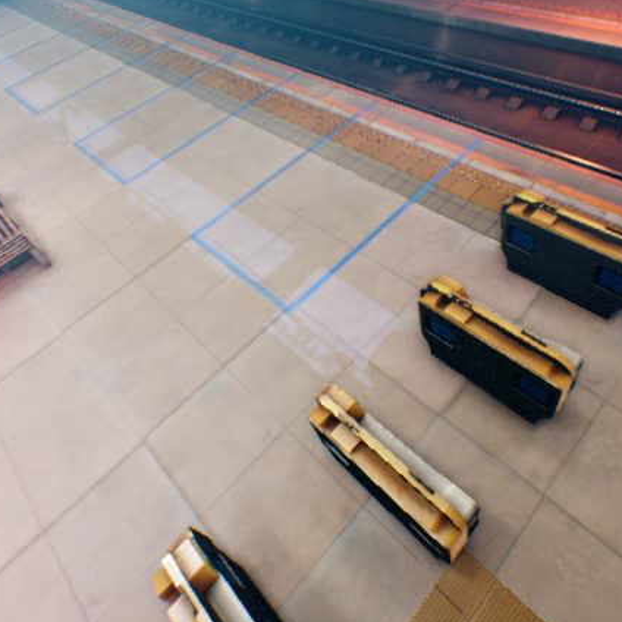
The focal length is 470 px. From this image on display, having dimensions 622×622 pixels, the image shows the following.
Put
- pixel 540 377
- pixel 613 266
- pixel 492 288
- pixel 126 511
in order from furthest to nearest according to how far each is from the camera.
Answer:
pixel 492 288, pixel 126 511, pixel 613 266, pixel 540 377

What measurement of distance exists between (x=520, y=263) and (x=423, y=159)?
3.56 metres

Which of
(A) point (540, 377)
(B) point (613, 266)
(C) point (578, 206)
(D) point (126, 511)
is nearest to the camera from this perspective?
(A) point (540, 377)

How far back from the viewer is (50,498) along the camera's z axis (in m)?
7.16

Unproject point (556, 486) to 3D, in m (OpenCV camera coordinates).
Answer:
(2.91, 2.03, 5.49)

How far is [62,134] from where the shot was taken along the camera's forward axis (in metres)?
13.6

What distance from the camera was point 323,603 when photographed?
5.53m

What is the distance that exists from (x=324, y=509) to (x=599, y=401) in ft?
12.3

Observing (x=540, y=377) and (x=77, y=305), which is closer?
(x=540, y=377)

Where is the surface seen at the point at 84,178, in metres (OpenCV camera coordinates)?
(-5.54, -3.36, 11.93)

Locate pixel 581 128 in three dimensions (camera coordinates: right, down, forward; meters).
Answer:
(6.63, -4.49, 10.49)

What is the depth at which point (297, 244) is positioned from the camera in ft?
28.9

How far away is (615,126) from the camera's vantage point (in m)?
10.3

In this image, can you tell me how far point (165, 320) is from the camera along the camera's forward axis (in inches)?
336

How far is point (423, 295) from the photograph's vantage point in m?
6.30

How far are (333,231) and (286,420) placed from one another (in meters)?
3.68

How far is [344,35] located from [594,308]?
47.4 ft

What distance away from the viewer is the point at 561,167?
834 centimetres

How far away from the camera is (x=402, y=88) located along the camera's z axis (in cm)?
1334

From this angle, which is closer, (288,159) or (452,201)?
(452,201)

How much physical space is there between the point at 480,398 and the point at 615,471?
1.72 metres

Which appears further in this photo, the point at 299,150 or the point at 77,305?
the point at 299,150

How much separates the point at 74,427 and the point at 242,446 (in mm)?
2790
